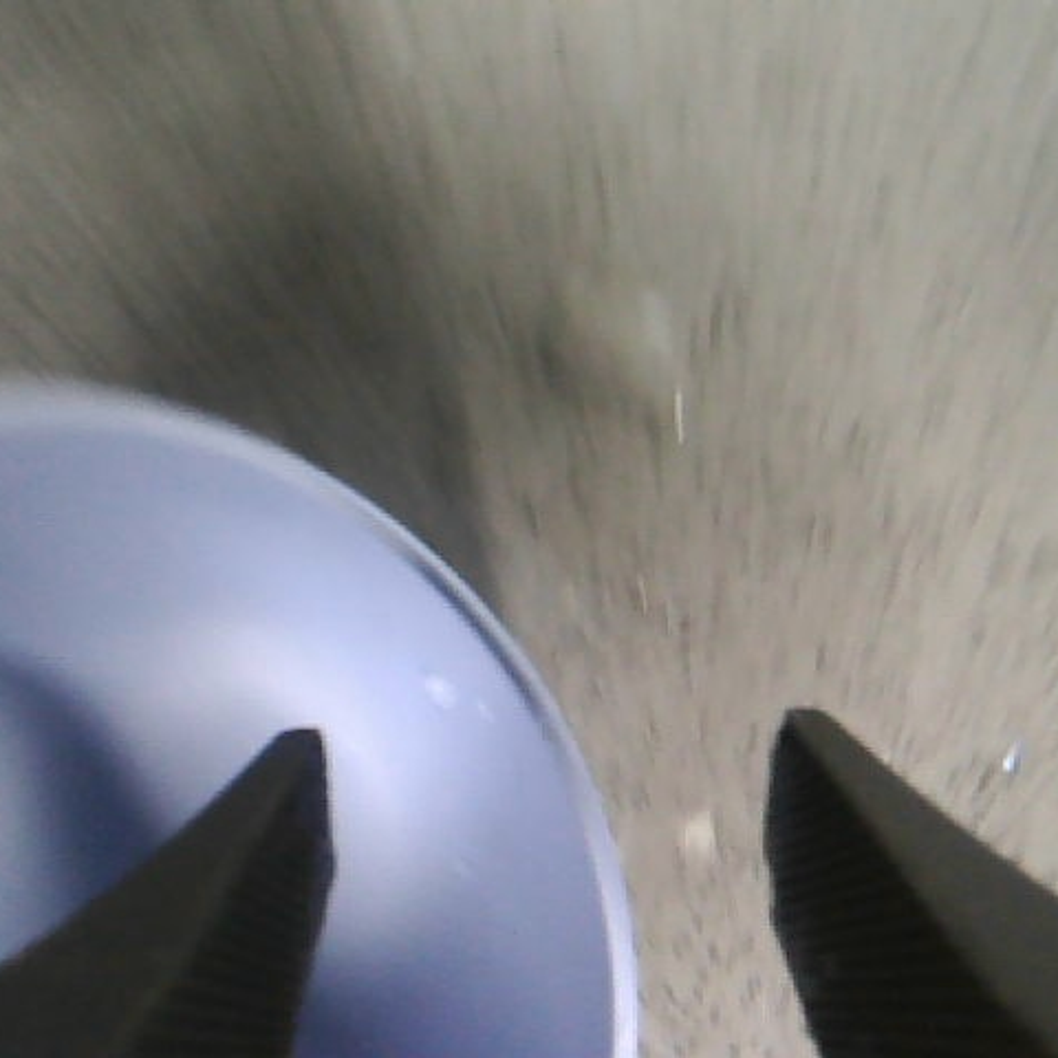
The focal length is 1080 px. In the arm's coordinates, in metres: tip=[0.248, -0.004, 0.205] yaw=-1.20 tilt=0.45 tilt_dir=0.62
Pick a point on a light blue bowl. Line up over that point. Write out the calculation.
Light blue bowl: at (104, 589)
Spot straight below the gripper: (578, 772)
Gap right in the picture ≈ -0.071 m
Gap up in the picture ≈ 0.025 m
Picture right, in the arm's axes = (cos(yaw), sin(yaw)) = (cos(-1.20), sin(-1.20)) = (0.362, -0.932)
Picture up, in the arm's axes = (-sin(yaw), cos(yaw)) = (0.932, 0.362)
Move = gap right × picture right + gap up × picture up = -0.071 × (0.362, -0.932) + 0.025 × (0.932, 0.362) = (-0.002, 0.075) m
New position = tip + move = (0.248, -0.004) + (-0.002, 0.075) = (0.246, 0.071) m
Length of the move = √((-0.002)² + 0.075²) = 0.075 m
Lined up before the move (within 0.02 m)? 0.075 ≥ 0.02, so no
